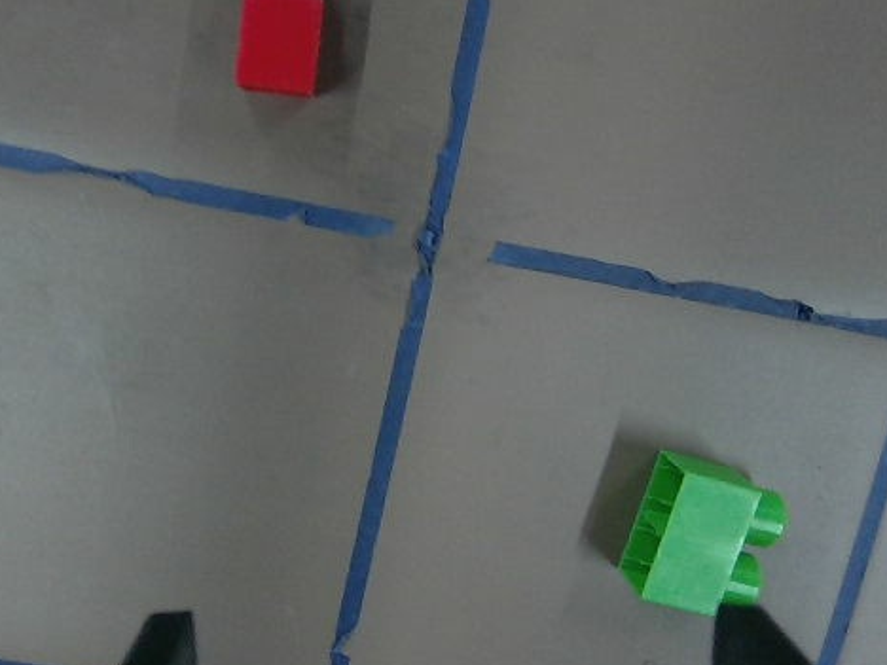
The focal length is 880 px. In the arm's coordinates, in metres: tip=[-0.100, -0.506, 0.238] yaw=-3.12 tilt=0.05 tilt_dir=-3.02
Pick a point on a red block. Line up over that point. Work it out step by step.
Red block: pixel (281, 10)
Spot straight below the gripper: (383, 384)
Gap right in the picture ~ -0.039 m
Gap up in the picture ~ 0.157 m
Picture right, in the arm's axes = (cos(yaw), sin(yaw)) = (cos(-3.12), sin(-3.12)) = (-1.000, -0.022)
Picture up, in the arm's axes = (-sin(yaw), cos(yaw)) = (0.022, -1.000)
Move = gap right * picture right + gap up * picture up = -0.039 * (-1.000, -0.022) + 0.157 * (0.022, -1.000) = (0.042, -0.156) m
Target = tip + move = (-0.100, -0.506) + (0.042, -0.156) = (-0.058, -0.662) m
Length of the move = sqrt(0.042**2 + (-0.156)**2) = 0.162 m
Lined up before the move (within 0.02 m)? 0.162 >= 0.02, so no
